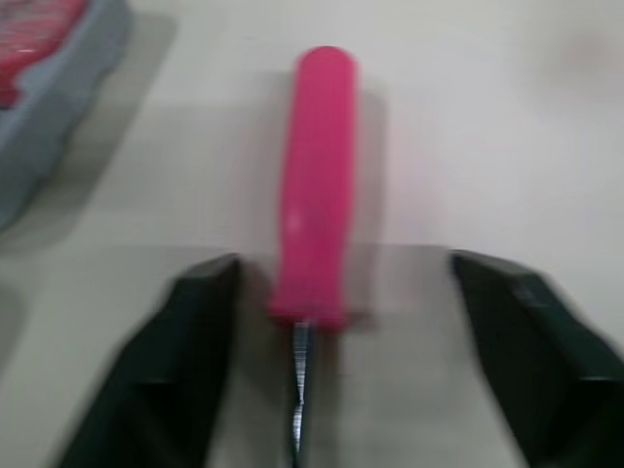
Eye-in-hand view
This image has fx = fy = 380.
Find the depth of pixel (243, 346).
About 9 cm
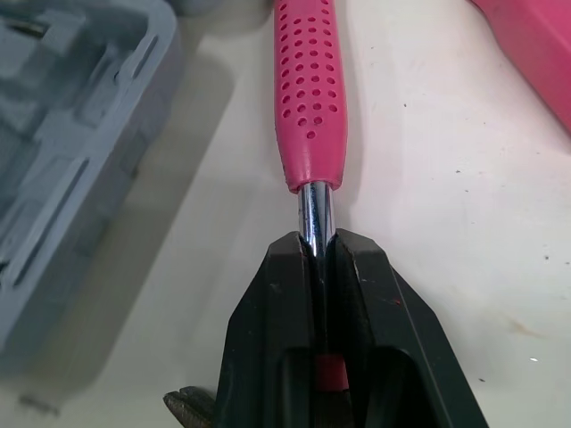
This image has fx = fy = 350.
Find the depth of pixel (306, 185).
About 10 cm
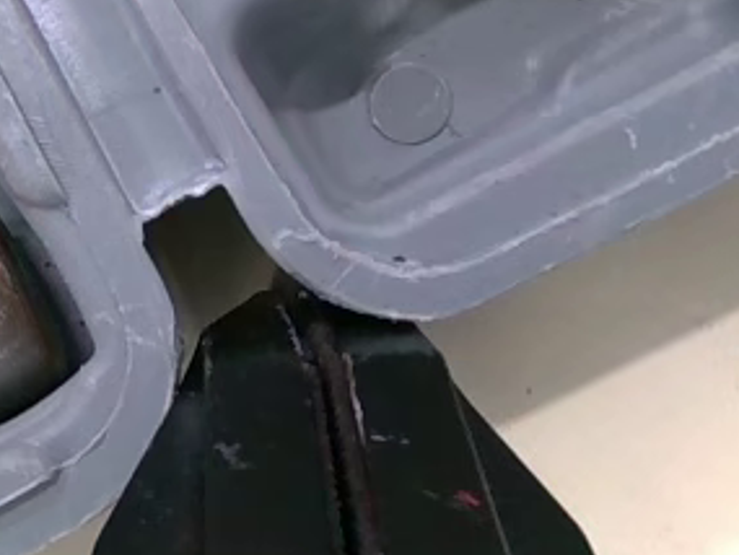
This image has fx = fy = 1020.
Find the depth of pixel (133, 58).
About 8 cm
